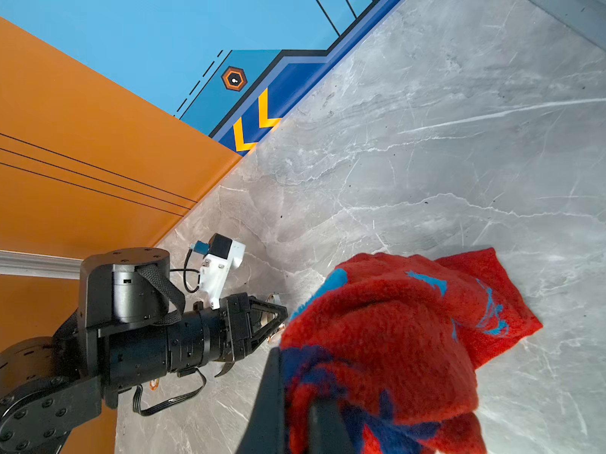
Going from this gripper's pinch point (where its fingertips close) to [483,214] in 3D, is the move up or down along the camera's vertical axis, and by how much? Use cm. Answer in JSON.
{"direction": "up", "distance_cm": 6.2}

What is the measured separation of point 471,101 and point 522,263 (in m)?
0.189

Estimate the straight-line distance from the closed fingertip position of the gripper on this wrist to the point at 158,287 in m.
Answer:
0.202

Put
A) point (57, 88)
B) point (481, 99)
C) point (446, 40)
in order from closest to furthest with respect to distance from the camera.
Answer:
1. point (481, 99)
2. point (446, 40)
3. point (57, 88)

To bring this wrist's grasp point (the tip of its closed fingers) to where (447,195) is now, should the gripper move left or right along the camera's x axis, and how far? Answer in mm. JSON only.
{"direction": "right", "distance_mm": 171}

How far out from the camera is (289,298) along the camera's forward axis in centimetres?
41.8

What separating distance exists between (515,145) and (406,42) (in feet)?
0.755

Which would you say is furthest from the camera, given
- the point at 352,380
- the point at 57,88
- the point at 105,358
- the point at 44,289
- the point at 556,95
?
the point at 44,289

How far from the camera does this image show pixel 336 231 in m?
0.390

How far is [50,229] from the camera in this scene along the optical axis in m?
0.664

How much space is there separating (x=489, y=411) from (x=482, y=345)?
5.6 centimetres

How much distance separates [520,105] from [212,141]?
1.780 feet

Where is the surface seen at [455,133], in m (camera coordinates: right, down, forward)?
(0.191, -0.109, 0.310)

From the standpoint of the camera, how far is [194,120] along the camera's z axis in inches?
20.60

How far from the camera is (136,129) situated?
50.8 centimetres

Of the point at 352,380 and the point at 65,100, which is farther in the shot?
the point at 65,100

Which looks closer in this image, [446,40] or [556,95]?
[556,95]

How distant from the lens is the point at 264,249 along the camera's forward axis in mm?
481

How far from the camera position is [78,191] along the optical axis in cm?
59.1

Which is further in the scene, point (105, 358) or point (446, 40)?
point (446, 40)

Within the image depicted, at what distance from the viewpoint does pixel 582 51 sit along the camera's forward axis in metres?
0.249

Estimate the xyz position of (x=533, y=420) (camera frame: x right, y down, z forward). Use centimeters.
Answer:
(20.0, 15.7, 21.9)

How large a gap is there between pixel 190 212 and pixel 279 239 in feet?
1.173

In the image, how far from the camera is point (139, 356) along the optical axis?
0.814 ft

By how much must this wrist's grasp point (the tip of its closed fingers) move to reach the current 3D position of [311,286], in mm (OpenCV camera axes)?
(10, 36, 300)

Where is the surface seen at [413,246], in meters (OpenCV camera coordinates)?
(0.137, 0.023, 0.313)

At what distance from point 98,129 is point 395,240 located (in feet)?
1.849
